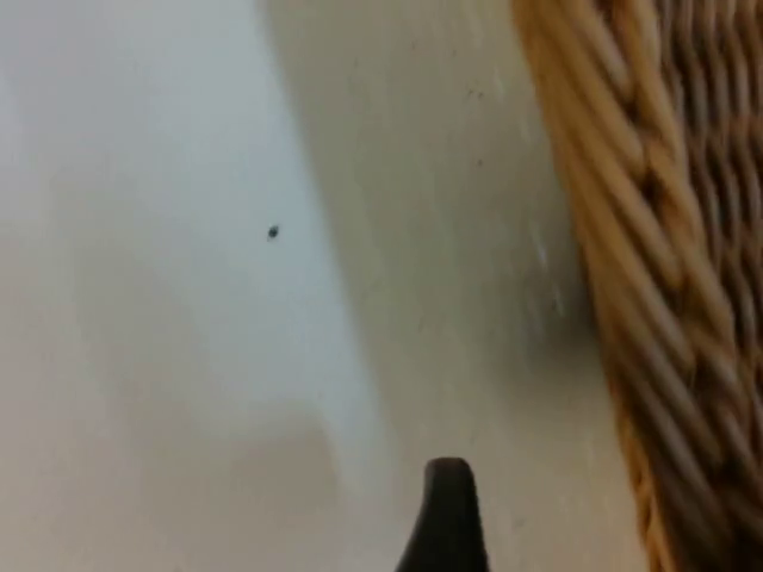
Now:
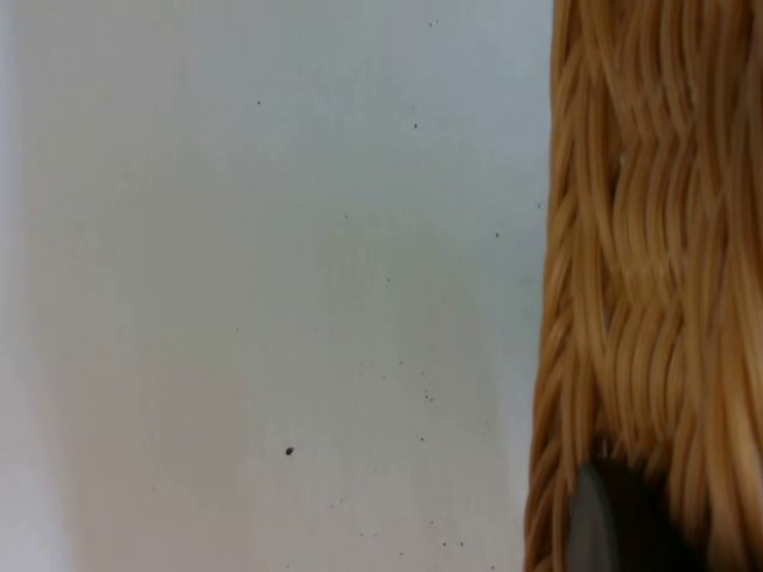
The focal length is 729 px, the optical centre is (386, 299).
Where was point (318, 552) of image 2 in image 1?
[362, 367]
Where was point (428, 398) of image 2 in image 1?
[472, 98]
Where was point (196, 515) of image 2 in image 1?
[160, 360]
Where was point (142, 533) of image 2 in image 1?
[89, 403]
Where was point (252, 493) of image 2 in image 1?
[235, 311]
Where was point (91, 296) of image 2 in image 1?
out of view
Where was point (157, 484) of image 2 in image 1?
[87, 331]
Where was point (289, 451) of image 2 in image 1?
[272, 232]
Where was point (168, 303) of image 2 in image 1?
[5, 61]
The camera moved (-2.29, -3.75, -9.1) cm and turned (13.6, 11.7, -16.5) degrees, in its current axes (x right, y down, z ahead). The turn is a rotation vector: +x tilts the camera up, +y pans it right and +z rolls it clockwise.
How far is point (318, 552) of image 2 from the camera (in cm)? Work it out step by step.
Same point in image 1: (362, 367)
Lens distortion: small
Corrected for the turn = (362, 367) rotated by (-13.6, -11.7, 16.5) degrees = (160, 519)
Shift in x = 160 - 318 = -158 px
Pixels from centre = 160 - 386 = -226 px
Depth = (focal length * move right - pixels from centre * move ahead) / shift = (729 * (-2.29) - (-226) * (-9.1)) / (-158) = (-1669.41 - 2056.6) / (-158) = -3726.01 / (-158) = 23.6 cm
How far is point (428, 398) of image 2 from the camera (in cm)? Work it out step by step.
Same point in image 1: (472, 98)
Lens distortion: small
Corrected for the turn = (472, 98) rotated by (-13.6, -11.7, 16.5) degrees = (351, 285)
Shift in y = 285 - 398 = -113 px
Pixels from centre = 285 - 299 = -14 px
Depth = (focal length * move down - pixels from centre * move ahead) / shift = (729 * (-3.75) - (-14) * (-9.1)) / (-113) = (-2733.75 - 127.4) / (-113) = -2861.15 / (-113) = 25.3 cm
